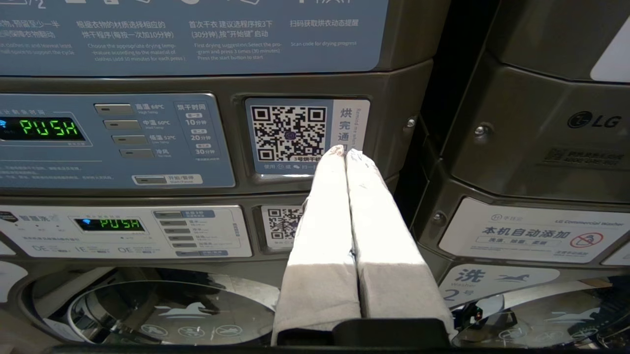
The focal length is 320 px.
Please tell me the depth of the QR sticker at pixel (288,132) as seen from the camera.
Around 27.4 centimetres.
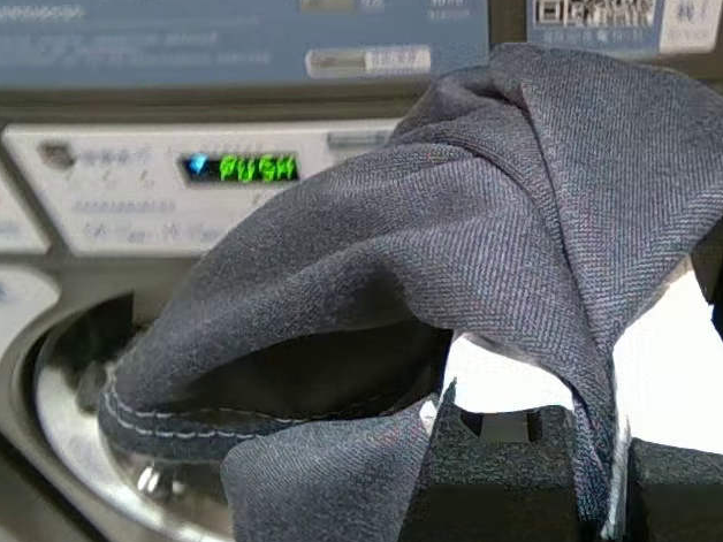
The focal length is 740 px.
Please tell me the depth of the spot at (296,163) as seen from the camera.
Around 45.7 centimetres.
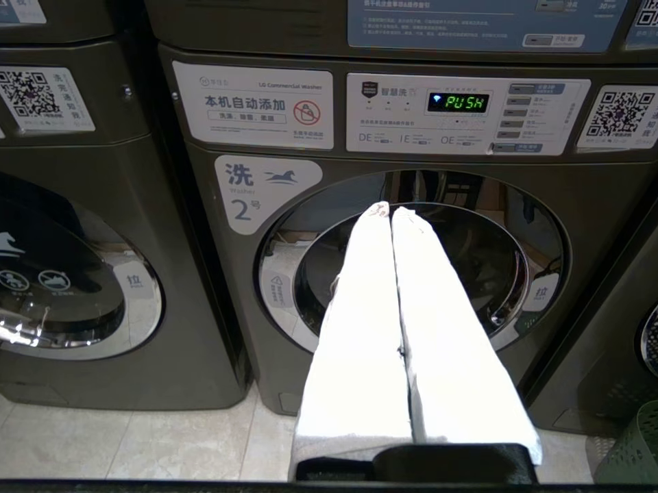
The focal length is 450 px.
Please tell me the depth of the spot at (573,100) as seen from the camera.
Around 51.8 centimetres.
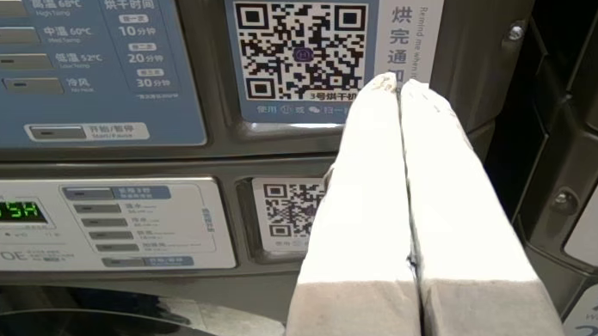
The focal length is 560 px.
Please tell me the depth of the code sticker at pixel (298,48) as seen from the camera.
Around 26.8 centimetres.
